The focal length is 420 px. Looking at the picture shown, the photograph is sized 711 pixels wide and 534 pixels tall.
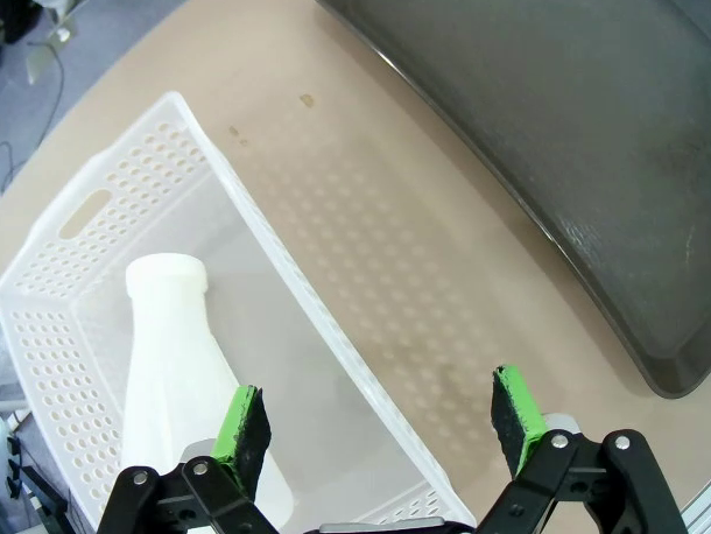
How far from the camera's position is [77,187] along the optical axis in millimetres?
222

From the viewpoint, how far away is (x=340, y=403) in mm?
256

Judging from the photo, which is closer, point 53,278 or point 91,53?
point 53,278

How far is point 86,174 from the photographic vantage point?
22.2 cm

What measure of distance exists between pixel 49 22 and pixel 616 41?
8.549ft

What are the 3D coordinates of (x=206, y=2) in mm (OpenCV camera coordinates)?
(-137, -242, 318)

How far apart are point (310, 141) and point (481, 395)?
201 millimetres

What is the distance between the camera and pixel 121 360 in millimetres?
285

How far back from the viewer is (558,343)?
0.24 meters

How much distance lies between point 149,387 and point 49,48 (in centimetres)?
236.6

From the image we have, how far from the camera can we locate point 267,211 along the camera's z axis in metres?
0.28

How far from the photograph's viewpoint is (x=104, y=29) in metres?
1.50

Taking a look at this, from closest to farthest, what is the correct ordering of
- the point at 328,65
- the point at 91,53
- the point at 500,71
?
the point at 500,71
the point at 328,65
the point at 91,53

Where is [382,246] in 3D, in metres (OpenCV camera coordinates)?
(0.017, -0.013, 0.264)

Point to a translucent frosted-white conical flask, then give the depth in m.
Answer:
[173, 369], 0.209 m

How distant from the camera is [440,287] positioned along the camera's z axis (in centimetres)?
25.5

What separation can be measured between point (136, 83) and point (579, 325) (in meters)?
0.40

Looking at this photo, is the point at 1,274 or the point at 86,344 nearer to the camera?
the point at 86,344
